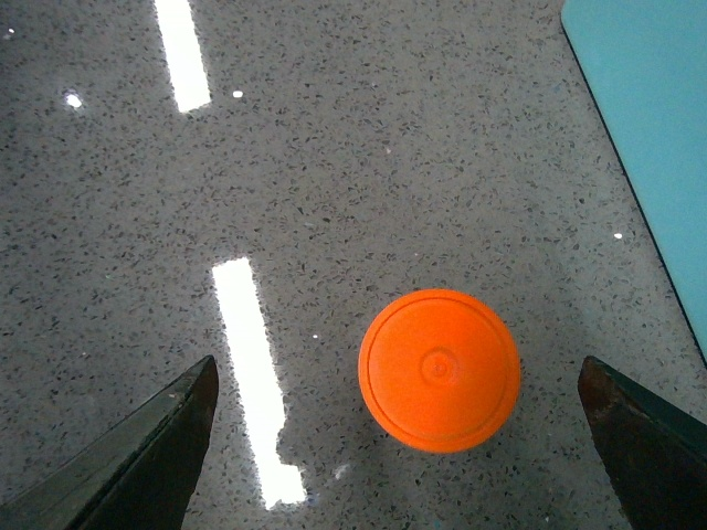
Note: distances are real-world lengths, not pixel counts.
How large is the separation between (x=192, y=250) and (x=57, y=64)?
0.13 meters

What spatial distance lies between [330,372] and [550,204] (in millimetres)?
133

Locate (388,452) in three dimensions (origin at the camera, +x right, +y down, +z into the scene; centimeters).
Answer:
(1.5, 7.8, 18.8)

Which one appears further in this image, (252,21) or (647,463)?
(252,21)

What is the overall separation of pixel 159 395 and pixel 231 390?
0.12 metres

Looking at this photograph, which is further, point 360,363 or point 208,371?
point 360,363

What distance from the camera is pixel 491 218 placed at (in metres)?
0.21

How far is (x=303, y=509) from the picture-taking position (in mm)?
183

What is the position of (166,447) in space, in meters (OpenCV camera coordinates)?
(-0.033, 0.031, 0.076)

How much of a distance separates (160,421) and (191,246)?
0.15 meters

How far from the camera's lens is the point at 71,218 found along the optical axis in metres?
0.21

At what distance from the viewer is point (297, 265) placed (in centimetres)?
20.7

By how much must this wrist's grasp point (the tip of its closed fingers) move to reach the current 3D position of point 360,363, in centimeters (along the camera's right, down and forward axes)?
(-0.6, 0.4, 2.2)

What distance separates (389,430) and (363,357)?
20 mm

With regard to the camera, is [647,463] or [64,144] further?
[64,144]

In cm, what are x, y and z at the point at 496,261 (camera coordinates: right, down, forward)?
(6.7, -0.4, 20.8)

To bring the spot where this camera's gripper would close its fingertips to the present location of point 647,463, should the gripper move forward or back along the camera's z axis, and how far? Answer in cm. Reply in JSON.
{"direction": "back", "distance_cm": 2.1}

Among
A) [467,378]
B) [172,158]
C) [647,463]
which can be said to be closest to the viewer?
[647,463]

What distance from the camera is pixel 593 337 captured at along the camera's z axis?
0.20m

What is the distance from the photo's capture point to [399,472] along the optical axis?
18.7 centimetres

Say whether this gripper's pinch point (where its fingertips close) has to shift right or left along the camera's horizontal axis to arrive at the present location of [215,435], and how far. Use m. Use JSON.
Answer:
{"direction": "left", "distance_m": 0.068}

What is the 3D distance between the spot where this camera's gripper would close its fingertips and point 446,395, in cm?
2.8

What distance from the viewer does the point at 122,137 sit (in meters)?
0.22

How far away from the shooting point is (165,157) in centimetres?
22.0

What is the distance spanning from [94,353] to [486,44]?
24.9cm

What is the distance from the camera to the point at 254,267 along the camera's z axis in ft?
0.68

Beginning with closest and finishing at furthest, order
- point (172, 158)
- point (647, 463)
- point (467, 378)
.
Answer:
point (647, 463), point (467, 378), point (172, 158)
